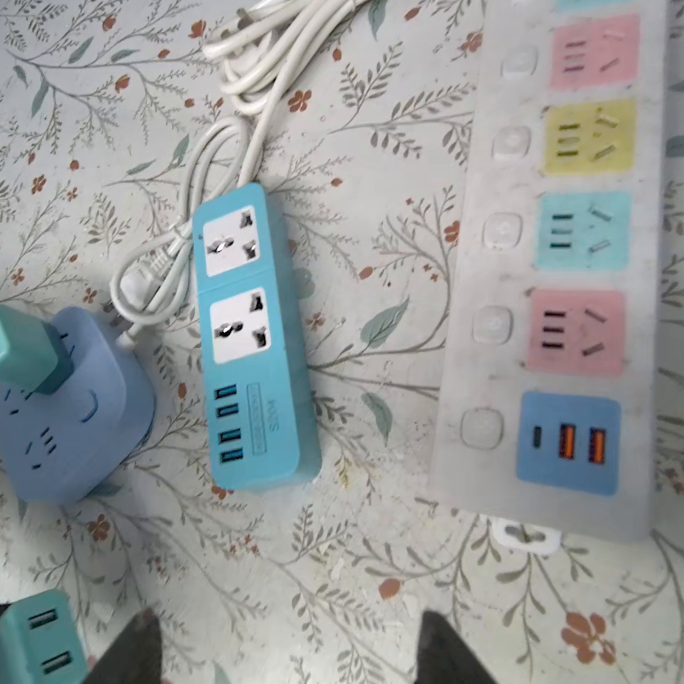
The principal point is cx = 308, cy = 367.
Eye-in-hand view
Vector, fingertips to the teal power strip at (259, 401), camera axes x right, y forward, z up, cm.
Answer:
[-1.4, 14.6, 3.3]
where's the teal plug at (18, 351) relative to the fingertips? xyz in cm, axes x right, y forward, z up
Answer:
[-14.7, 16.7, 5.8]
